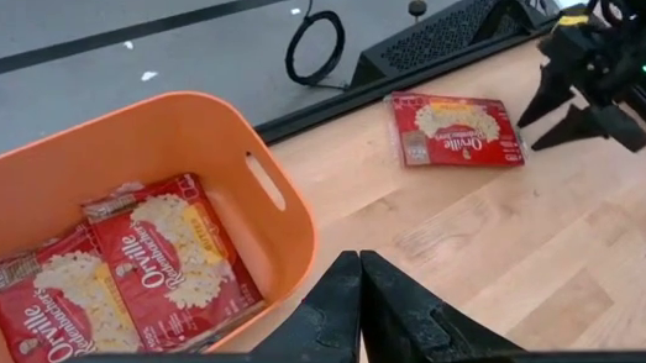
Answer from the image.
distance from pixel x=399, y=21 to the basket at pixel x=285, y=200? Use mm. 1656
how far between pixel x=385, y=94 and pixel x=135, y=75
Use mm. 1189
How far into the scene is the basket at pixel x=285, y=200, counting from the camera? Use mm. 313
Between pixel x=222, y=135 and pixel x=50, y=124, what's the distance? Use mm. 1206
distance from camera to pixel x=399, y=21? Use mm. 1764
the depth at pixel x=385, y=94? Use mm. 508
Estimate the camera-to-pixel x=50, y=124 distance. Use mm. 1262
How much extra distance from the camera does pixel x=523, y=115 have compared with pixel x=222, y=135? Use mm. 163
